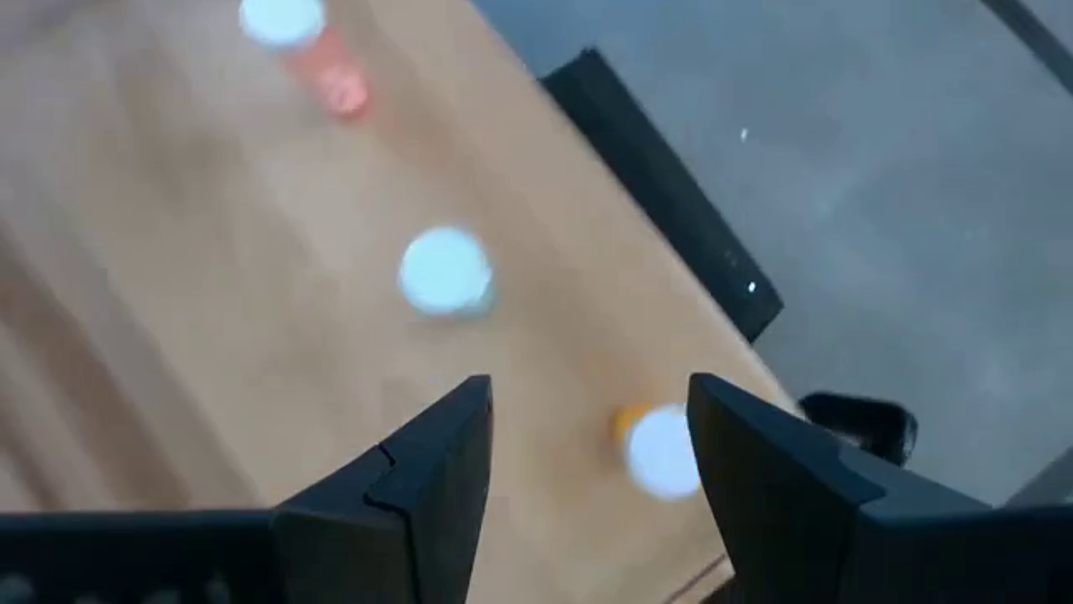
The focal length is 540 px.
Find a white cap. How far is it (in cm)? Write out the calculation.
Location: (661, 462)
Edges: (650, 412), (669, 499)
Span in pixels = sqrt((669 - 650)^2 + (499 - 412)^2) = 89 px
True span ≈ 2.6 cm
Distance = focal length * true span / span in pixels = 540 * 2.6 / 89 = 15.8 cm
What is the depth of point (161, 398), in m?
0.373
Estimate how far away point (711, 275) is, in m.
0.764
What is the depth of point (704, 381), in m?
0.101
